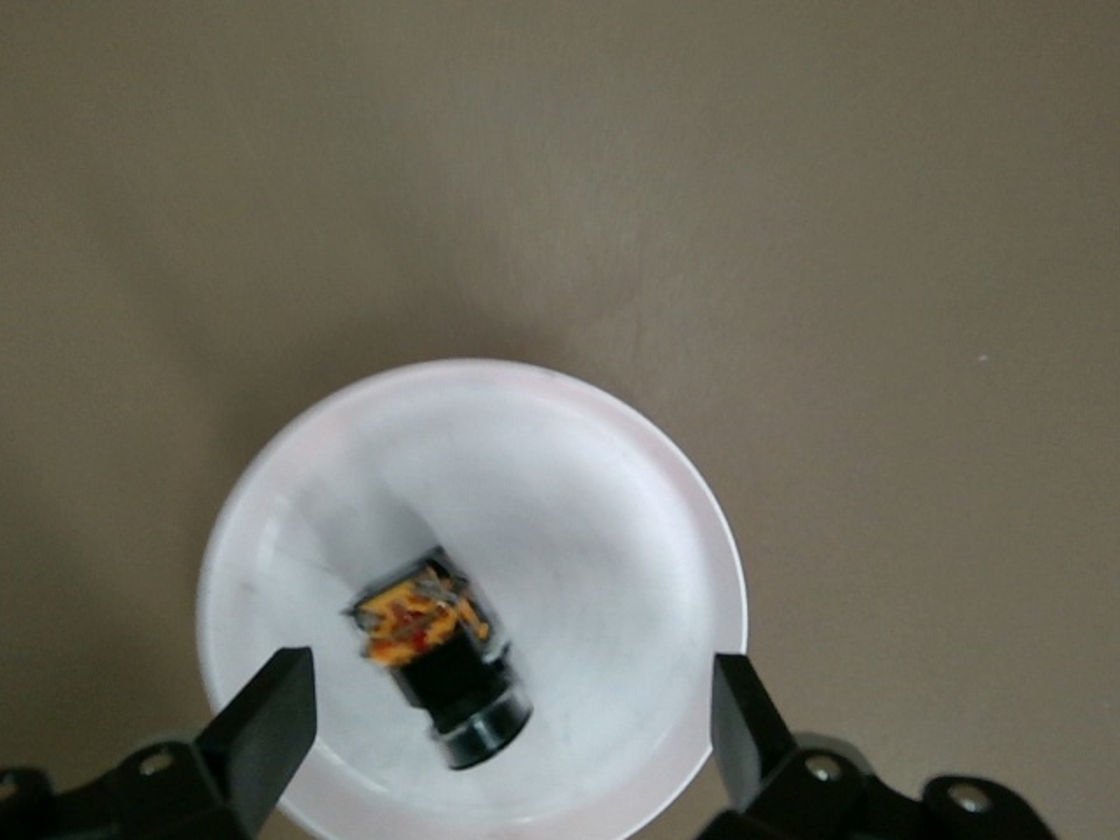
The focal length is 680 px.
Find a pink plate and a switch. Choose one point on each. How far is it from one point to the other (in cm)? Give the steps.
Pink plate: pixel (578, 440), depth ≈ 22.9 cm
Switch: pixel (436, 657), depth ≈ 21.7 cm
Offset across the image ≈ 8.3 cm
Depth offset = 22.9 − 21.7 = 1.2 cm
Straight-line distance = √(offset across the image² + depth offset²) = √(8.3² + 1.2²) = 8.4 cm
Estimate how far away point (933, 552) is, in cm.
24.9
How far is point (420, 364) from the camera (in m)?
0.219
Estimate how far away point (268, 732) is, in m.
0.127
